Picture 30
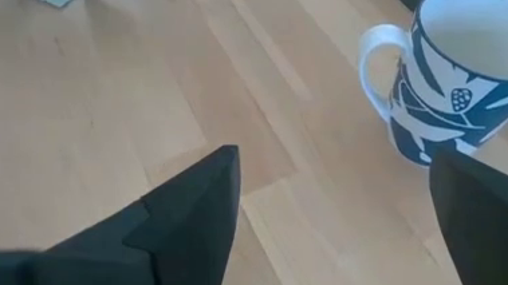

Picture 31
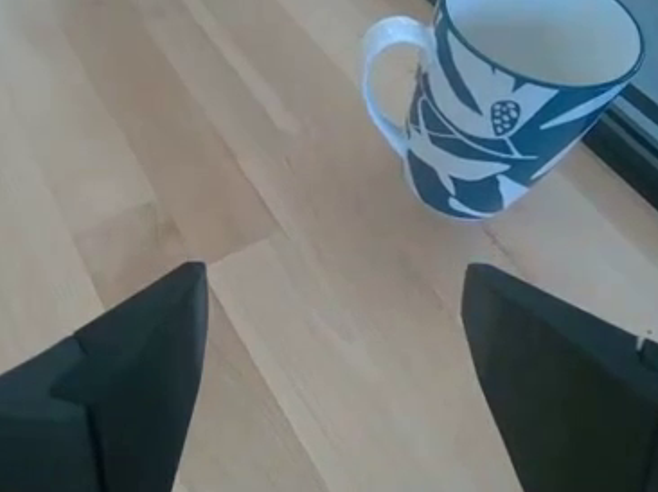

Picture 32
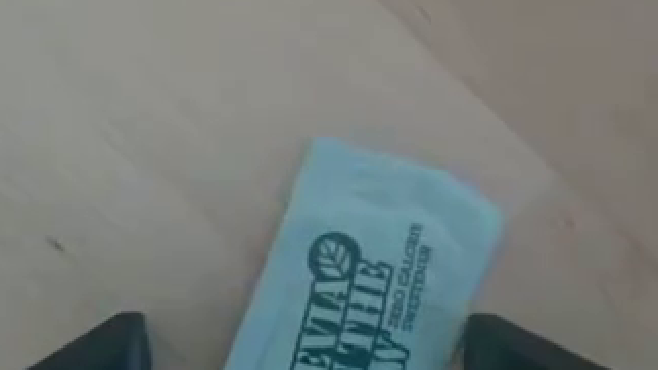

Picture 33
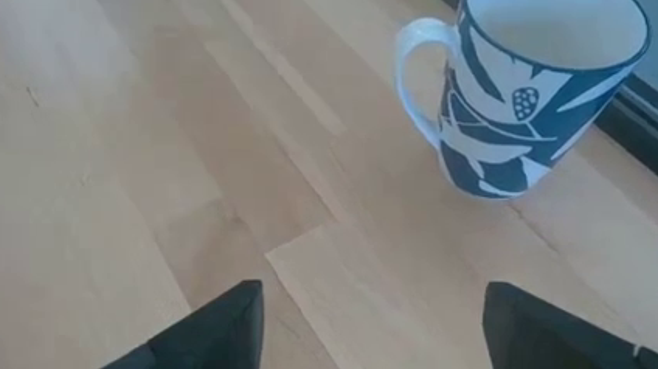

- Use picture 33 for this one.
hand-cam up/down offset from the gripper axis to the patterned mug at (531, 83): 1.5 inches up
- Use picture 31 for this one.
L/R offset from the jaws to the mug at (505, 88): 3.1 inches to the right
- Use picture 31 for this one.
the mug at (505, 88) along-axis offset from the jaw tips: 5.3 inches
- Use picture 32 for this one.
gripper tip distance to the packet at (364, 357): 0.6 inches
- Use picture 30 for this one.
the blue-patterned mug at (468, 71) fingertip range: 6.1 inches
